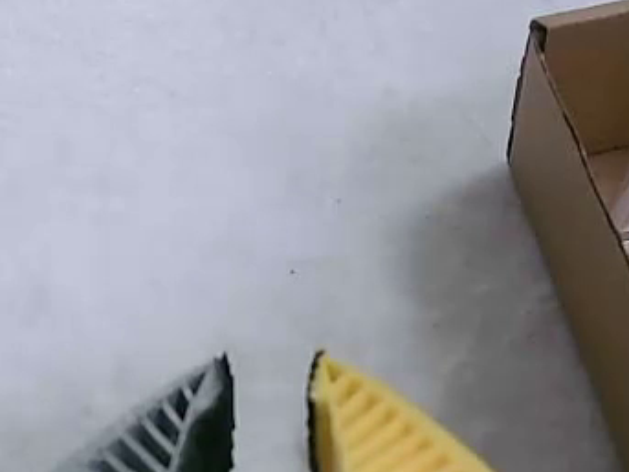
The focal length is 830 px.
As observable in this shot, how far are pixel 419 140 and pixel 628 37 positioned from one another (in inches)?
2.46

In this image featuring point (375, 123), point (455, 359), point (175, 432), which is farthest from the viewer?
point (375, 123)

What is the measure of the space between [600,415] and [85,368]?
0.122 m

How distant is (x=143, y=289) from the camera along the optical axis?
0.214 m

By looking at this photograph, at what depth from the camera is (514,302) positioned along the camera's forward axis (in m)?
0.207

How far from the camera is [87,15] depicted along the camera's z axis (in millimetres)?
270

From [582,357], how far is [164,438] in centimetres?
12.7

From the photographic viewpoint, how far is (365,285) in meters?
0.211

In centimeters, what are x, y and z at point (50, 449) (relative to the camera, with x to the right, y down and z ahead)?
(-6.2, 5.0, 19.2)

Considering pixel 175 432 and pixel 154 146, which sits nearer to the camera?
pixel 175 432

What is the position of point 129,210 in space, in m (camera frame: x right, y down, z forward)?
(-0.051, -0.007, 0.227)

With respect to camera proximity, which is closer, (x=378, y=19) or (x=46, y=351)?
(x=46, y=351)

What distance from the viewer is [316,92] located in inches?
9.69

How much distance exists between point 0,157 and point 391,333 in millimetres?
125

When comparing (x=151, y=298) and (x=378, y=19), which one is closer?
(x=151, y=298)

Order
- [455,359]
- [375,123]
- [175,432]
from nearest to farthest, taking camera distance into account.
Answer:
[175,432] < [455,359] < [375,123]

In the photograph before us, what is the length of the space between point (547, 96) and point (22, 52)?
0.545 ft

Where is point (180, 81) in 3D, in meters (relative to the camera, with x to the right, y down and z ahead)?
(-0.041, -0.047, 0.251)

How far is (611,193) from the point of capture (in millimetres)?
219

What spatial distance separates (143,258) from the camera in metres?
0.219

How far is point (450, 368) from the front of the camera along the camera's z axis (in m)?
0.198

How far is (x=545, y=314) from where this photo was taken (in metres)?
0.205

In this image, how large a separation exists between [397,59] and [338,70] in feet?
0.060
